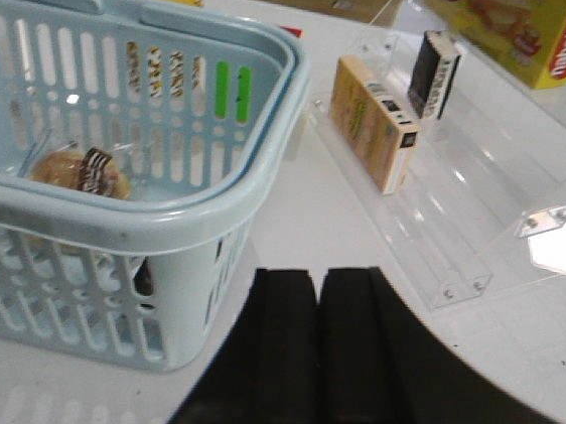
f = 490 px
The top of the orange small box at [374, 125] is 86mm above the table.
